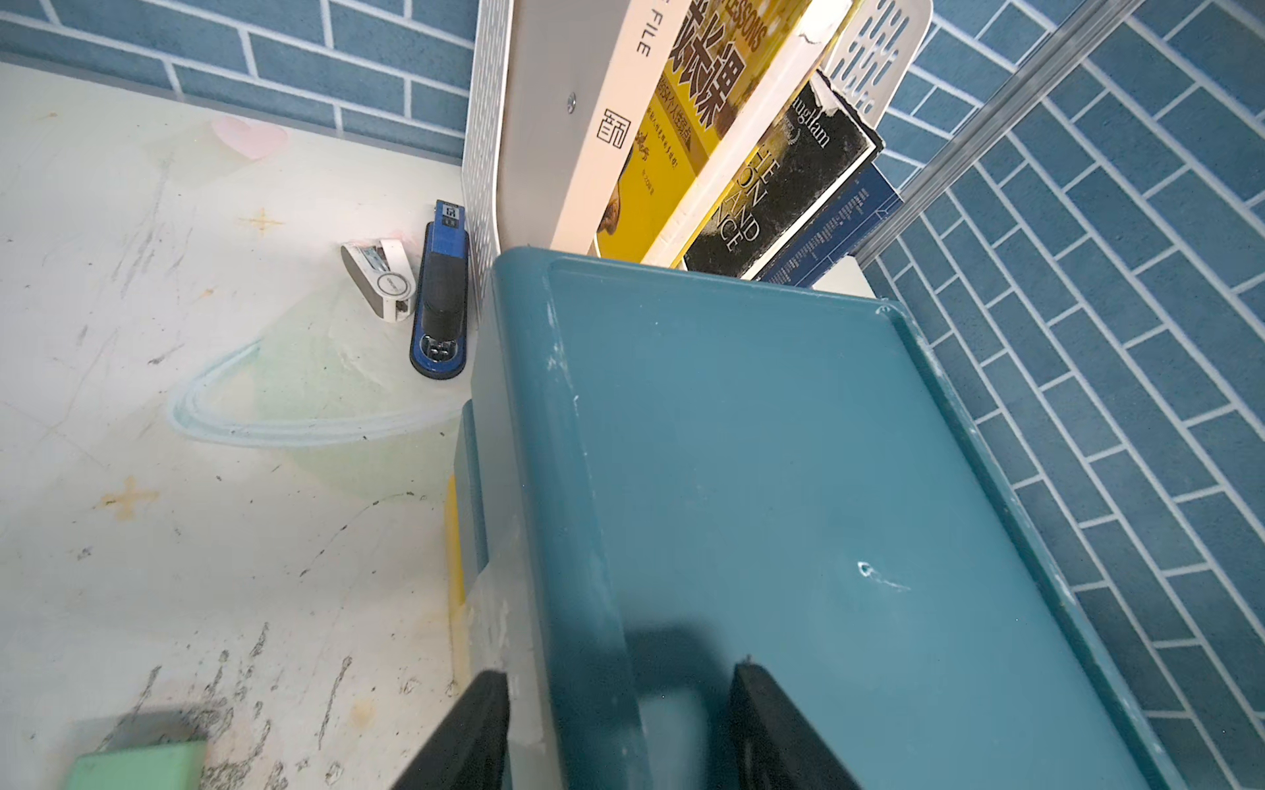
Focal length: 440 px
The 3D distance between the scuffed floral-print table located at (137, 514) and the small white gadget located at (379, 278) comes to 0.198 m.
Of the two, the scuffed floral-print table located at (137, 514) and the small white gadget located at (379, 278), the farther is the small white gadget.
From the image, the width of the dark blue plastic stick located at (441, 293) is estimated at 0.037 m.
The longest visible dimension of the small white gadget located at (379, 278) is 0.068 m.
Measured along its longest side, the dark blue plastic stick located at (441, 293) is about 0.150 m.
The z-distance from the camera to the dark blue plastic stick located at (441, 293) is 0.332 m.
